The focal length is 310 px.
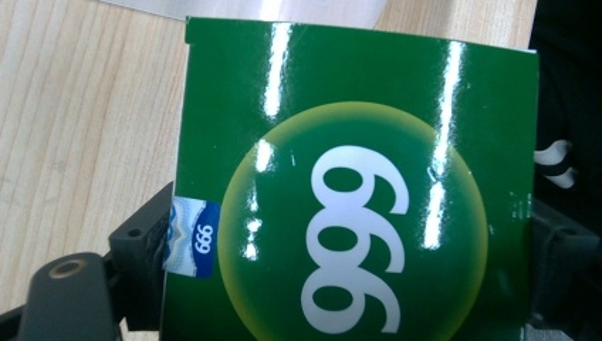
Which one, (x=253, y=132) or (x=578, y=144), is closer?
(x=253, y=132)

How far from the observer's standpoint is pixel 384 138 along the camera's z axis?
0.067 meters

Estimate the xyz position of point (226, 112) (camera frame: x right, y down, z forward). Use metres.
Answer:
(-0.016, -0.013, 0.068)

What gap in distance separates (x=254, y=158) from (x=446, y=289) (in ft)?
0.167

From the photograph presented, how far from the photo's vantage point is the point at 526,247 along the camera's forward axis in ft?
0.225

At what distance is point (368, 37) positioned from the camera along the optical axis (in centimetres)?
6.7

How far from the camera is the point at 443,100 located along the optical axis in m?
0.068

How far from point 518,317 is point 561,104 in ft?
0.684

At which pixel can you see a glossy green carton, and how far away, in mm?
(355, 176), 67 mm

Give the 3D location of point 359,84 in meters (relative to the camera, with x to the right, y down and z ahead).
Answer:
(0.013, -0.019, 0.067)

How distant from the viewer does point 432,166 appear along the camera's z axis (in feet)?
0.221

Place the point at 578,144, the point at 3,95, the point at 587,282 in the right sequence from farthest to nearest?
the point at 578,144 → the point at 3,95 → the point at 587,282

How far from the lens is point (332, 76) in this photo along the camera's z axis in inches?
2.65

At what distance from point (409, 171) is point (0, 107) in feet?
0.599

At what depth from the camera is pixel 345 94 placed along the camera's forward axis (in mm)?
67

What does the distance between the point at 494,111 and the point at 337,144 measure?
1.42 inches

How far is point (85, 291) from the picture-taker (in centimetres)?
5.5

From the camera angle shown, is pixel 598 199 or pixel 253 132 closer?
pixel 253 132
